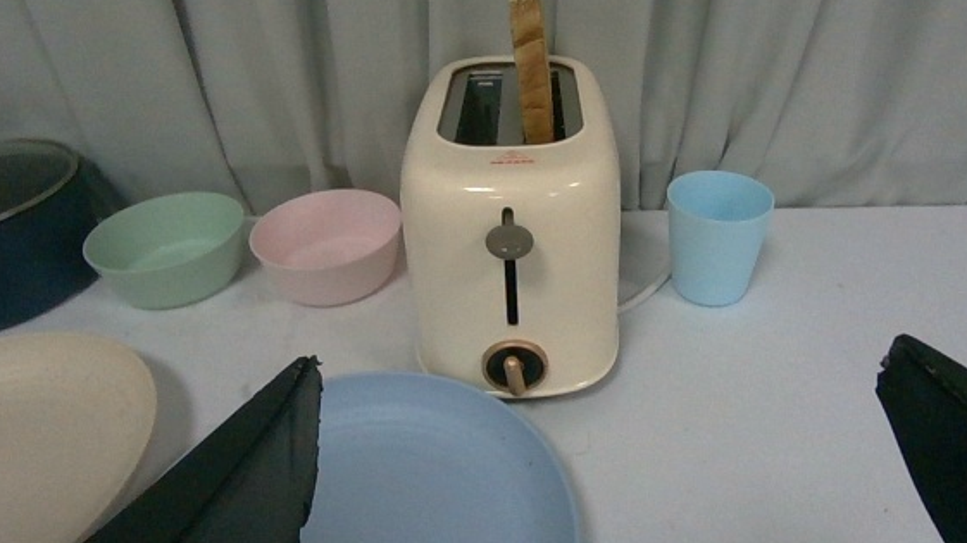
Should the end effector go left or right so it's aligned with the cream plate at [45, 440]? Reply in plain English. The lateral correction needed for the cream plate at [45, 440] is to the left.
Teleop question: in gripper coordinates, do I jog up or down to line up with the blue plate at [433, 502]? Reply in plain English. To aim directly at the blue plate at [433, 502], the end effector must shift, in its own frame, down.
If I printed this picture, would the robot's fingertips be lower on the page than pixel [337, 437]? No.
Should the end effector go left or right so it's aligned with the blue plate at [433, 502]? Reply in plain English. The lateral correction needed for the blue plate at [433, 502] is to the left.
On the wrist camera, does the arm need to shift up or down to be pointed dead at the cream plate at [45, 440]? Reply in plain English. Pointing the TCP at the cream plate at [45, 440] means moving it in the image down.
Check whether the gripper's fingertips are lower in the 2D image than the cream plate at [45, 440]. No.
